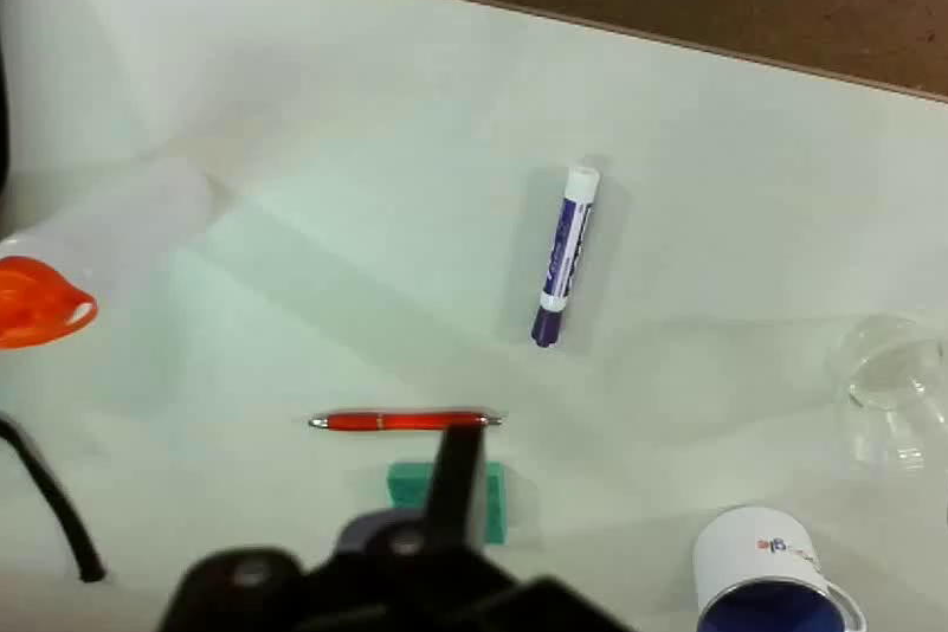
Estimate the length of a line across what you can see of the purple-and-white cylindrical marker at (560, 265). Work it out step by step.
Physical size: about 11.9 cm
Edges: (540, 346), (586, 167)
Size in the image = sqrt((586 - 540)^2 + (346 - 167)^2) = 185 px
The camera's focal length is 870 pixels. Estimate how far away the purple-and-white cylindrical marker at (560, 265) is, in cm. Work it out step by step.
Depth = focal length * physical size / size in the image = 870 * 11.9 / 185 = 56.0 cm
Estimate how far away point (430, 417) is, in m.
0.606
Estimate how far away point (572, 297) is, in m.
0.566
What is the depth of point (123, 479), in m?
0.652
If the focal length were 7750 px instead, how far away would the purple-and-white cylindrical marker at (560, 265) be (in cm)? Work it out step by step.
Depth = focal length * physical size / size in the image = 7750 * 11.9 / 185 = 498.5 cm
